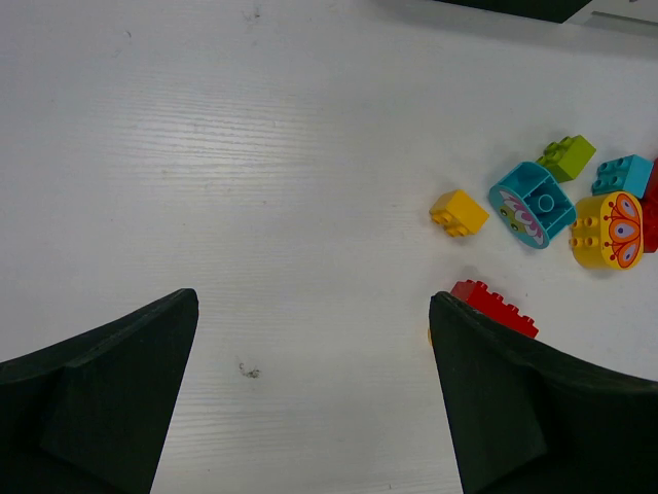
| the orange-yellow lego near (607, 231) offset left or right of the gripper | 22.7 cm right. |
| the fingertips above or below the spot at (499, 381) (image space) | Above. |
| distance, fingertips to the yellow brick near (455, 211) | 18.4 cm. |
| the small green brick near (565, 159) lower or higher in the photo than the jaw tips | Higher. |
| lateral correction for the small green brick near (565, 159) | 19.2 cm right. |
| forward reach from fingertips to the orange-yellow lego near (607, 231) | 13.1 cm. |
